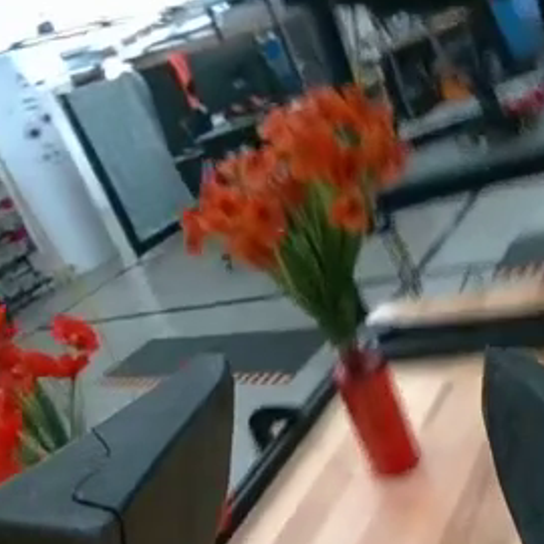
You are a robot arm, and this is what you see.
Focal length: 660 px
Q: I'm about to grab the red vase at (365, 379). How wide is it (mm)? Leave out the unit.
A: 45
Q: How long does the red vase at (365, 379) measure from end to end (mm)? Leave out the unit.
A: 132
